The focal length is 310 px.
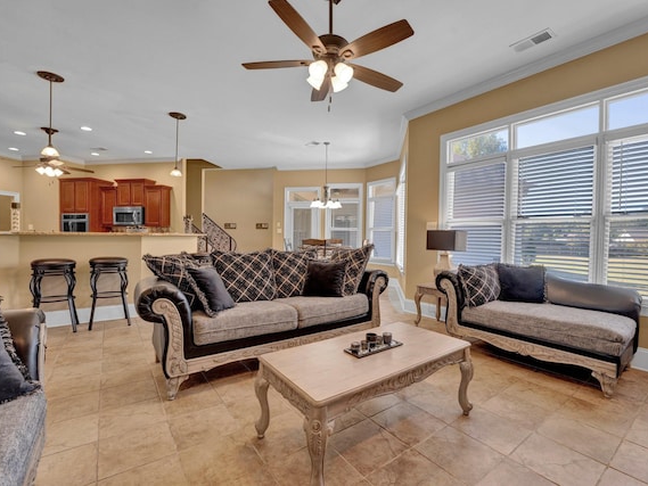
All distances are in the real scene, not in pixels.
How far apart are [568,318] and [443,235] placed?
1.54 meters

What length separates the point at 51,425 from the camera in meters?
1.98

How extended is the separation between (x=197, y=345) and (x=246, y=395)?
528 millimetres

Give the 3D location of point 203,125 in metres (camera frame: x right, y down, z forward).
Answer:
(-2.08, -2.03, 5.42)

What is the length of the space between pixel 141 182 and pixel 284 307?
6489 mm

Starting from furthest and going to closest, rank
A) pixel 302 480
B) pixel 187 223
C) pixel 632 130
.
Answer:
pixel 187 223
pixel 632 130
pixel 302 480

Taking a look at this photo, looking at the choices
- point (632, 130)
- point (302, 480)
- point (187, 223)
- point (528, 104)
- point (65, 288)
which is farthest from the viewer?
point (187, 223)

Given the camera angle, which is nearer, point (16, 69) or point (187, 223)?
point (16, 69)

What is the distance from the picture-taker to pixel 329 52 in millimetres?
2224

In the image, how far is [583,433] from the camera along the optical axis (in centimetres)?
182

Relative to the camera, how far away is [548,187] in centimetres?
333

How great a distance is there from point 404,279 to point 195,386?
3550 millimetres

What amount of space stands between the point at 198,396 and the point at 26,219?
822 cm

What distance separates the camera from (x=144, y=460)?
1.66 metres

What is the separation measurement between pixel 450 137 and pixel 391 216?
126 inches

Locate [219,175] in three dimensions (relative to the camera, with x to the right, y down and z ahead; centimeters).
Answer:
(-295, -190, 885)

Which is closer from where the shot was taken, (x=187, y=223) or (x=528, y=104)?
(x=528, y=104)

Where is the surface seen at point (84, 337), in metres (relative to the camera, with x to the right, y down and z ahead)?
(-2.72, 1.08, 3.63)

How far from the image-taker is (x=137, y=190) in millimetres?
7544

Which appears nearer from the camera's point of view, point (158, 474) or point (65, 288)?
point (158, 474)

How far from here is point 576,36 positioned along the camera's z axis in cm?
286

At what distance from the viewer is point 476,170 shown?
3979mm

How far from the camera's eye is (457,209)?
13.8 ft
